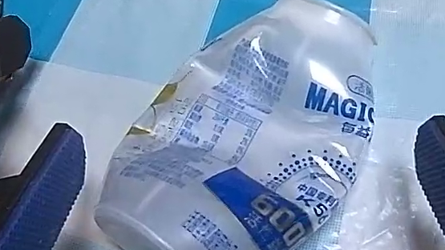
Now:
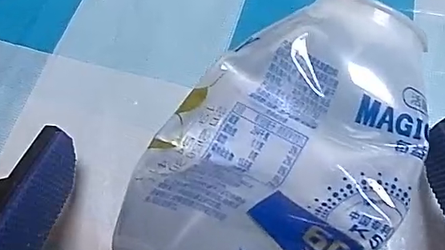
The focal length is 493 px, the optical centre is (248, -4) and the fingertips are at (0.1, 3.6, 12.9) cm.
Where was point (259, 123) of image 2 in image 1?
[219, 110]
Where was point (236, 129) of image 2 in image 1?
[201, 116]
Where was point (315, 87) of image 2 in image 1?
[269, 78]
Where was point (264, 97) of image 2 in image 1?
[225, 89]
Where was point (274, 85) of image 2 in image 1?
[235, 78]
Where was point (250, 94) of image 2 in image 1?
[213, 87]
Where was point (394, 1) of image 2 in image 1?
[351, 1]
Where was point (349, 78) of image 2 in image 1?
[298, 69]
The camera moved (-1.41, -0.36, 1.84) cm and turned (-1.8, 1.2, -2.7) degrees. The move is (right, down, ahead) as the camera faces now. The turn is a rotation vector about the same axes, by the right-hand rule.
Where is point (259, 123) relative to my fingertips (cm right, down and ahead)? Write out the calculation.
In image 1: (219, 110)
Lens distortion: small
Without the rotation = (219, 110) rotated by (1.8, -1.2, 2.7) degrees = (204, 92)
Shift in x = 204 - 259 = -55 px
Pixels from centre = 204 - 248 = -44 px
Depth = (focal length * move right - pixels from centre * move ahead) / shift = (493 * (-1.41) - (-44) * 1.84) / (-55) = (-695.13 - (-80.96)) / (-55) = -614.17 / (-55) = 11.2 cm
Right of the camera = (x - centre x) * depth / focal length = (259 - 248) * 11.2 / 493 = 0.2 cm
Down from the camera = (y - centre y) * depth / focal length = (123 - (-4)) * 11.2 / 493 = 2.9 cm
Offset = (right, down, depth) - fingertips = (0.2, 2.9, 11.2) - (0.1, 3.6, 12.9) = (0.1, -0.7, -1.7) cm
Between the fingers? maybe
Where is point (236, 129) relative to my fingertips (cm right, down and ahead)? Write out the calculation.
In image 1: (201, 116)
Lens distortion: small
Without the rotation = (201, 116) rotated by (1.8, -1.2, 2.7) degrees = (186, 97)
Shift in x = 186 - 236 = -50 px
Pixels from centre = 186 - 248 = -62 px
Depth = (focal length * move right - pixels from centre * move ahead) / shift = (493 * (-1.41) - (-62) * 1.84) / (-50) = (-695.13 - (-114.08)) / (-50) = -581.05 / (-50) = 11.6 cm
Right of the camera = (x - centre x) * depth / focal length = (236 - 248) * 11.6 / 493 = -0.3 cm
Down from the camera = (y - centre y) * depth / focal length = (129 - (-4)) * 11.6 / 493 = 3.1 cm
Offset = (right, down, depth) - fingertips = (-0.3, 3.1, 11.6) - (0.1, 3.6, 12.9) = (-0.4, -0.5, -1.3) cm
Between the fingers? yes
